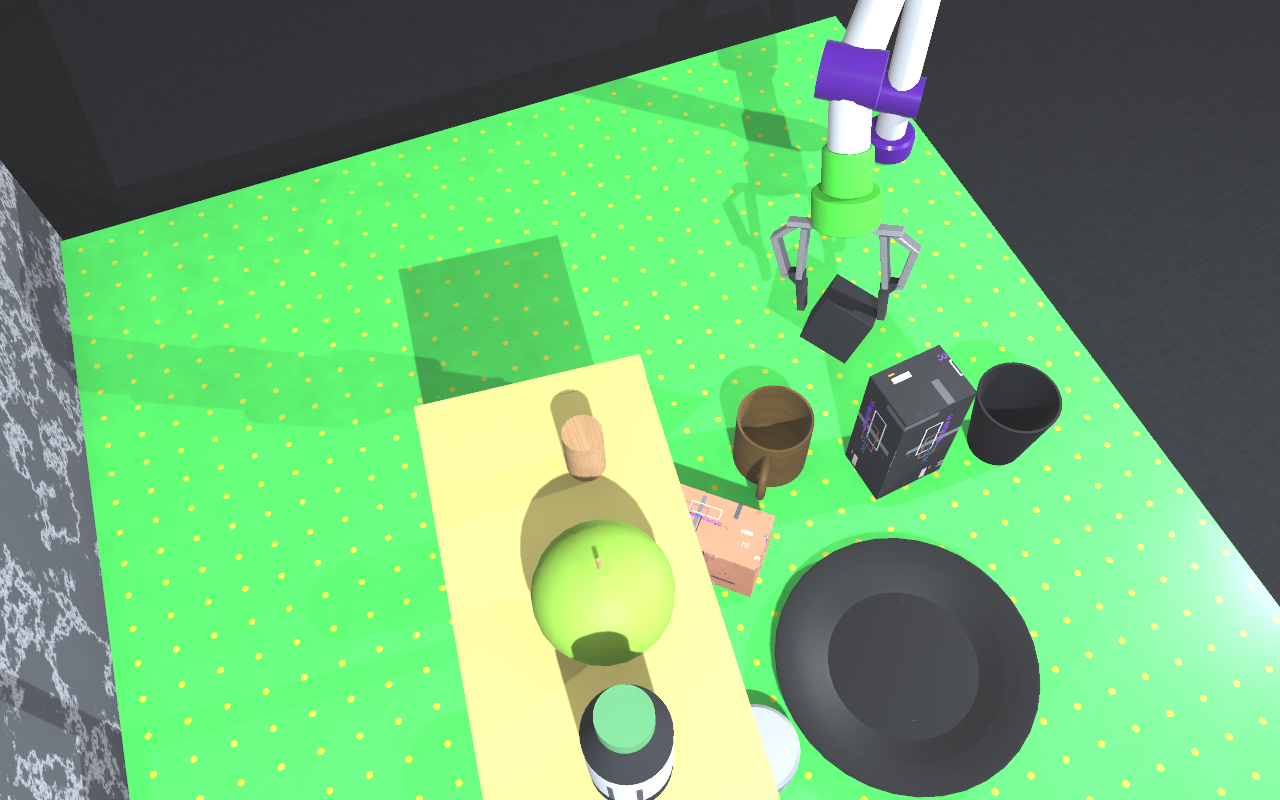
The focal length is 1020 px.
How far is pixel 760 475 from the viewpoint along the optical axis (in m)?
1.10

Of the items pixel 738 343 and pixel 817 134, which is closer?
pixel 738 343

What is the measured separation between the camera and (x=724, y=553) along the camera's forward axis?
3.437 ft

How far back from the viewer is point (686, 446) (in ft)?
3.95

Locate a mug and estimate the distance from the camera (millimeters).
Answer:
(773, 429), 1207 millimeters

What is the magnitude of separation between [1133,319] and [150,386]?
178.5 cm

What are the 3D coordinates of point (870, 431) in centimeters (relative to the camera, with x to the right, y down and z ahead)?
(24.8, 3.4, 109.9)

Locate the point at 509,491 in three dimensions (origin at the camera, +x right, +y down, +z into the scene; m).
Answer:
(-0.086, 0.060, 0.671)

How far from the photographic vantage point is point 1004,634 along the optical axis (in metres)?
1.06

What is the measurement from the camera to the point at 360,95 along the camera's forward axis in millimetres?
2437

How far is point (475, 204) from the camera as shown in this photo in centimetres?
140.5

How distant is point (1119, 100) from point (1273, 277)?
552mm

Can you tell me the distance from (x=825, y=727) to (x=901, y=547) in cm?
21.5

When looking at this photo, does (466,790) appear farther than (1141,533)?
No

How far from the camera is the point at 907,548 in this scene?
3.647 feet

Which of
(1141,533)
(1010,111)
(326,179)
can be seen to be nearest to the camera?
(1141,533)

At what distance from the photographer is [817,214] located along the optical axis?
40.39 inches

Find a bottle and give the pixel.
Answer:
(628, 743)

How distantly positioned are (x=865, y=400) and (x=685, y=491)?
0.698ft
